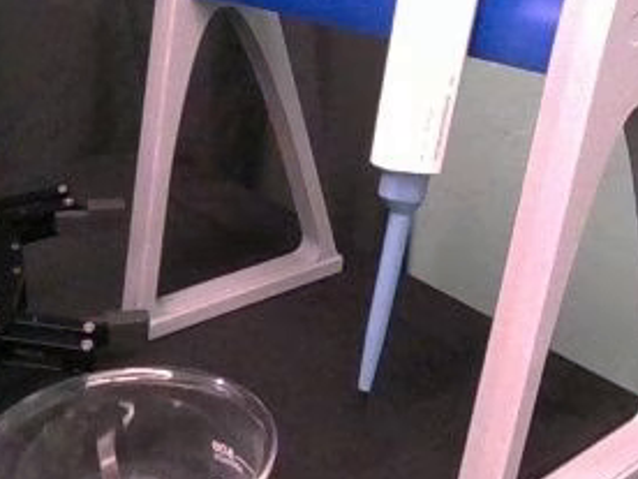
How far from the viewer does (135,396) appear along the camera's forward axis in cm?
31.5

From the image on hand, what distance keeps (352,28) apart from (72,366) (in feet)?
0.640

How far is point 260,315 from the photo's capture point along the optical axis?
23.69 inches

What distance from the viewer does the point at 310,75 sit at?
3.095ft

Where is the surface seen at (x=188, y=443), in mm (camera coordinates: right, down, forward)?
(-46, 72, 320)

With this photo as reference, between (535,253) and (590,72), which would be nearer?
(590,72)

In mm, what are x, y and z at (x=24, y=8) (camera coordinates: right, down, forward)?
(-257, -201, 815)

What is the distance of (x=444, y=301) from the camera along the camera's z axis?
2.022 feet

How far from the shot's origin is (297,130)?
59.9 cm

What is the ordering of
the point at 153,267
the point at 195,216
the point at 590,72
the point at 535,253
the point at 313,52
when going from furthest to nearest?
the point at 313,52, the point at 195,216, the point at 153,267, the point at 535,253, the point at 590,72

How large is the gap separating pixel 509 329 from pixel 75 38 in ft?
2.039

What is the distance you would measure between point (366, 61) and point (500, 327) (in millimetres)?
653

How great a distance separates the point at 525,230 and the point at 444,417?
0.632 feet

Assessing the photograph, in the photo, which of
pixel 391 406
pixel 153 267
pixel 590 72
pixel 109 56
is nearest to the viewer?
pixel 590 72

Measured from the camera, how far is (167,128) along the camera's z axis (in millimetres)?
535

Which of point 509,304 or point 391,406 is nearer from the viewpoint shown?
point 509,304

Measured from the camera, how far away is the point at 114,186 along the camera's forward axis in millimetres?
819

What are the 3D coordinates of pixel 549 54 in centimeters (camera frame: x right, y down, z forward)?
(8.3, -6.7, 33.3)

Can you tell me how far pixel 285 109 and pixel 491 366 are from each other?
0.284 meters

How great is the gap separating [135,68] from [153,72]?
371mm

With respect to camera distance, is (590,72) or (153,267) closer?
(590,72)

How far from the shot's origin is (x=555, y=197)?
32.1 cm

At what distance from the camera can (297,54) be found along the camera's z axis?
0.926 meters
